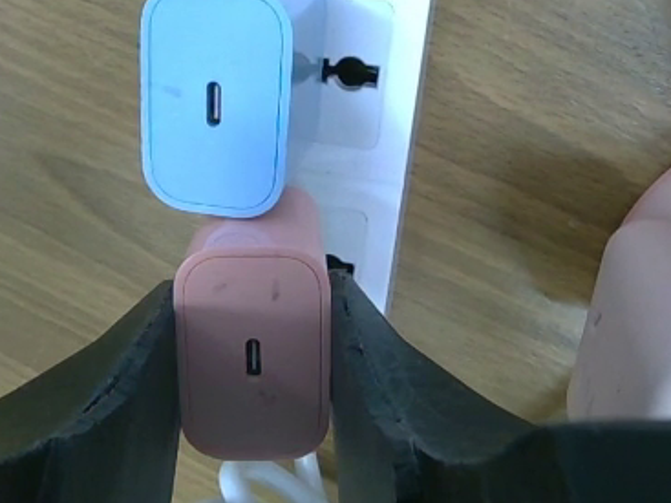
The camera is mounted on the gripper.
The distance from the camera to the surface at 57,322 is 9.5 in.
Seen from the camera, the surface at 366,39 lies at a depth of 6.2 in.
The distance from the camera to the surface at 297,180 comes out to 6.8 in.
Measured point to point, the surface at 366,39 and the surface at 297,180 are 1.5 in apart.
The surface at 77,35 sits 7.9 in from the camera.
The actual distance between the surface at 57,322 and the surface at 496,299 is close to 5.7 in.
